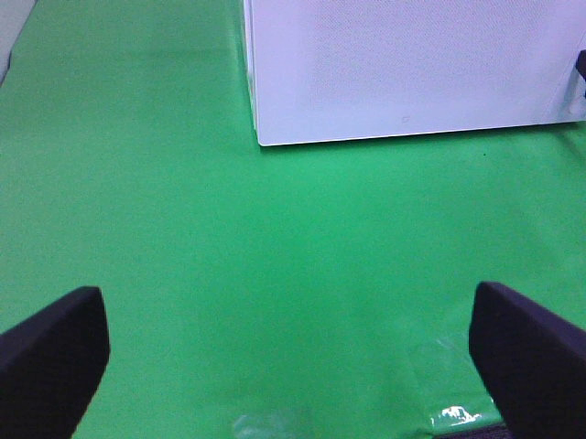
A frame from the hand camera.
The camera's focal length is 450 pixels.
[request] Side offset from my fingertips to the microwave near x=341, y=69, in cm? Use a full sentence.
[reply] Seen from the wrist camera, the microwave near x=341, y=69 is offset from the fingertips by 5.7 cm to the right.
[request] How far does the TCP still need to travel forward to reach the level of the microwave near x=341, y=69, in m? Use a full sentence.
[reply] Counting only the direction the gripper points, the microwave near x=341, y=69 is ahead of the jaw tips by 0.388 m.
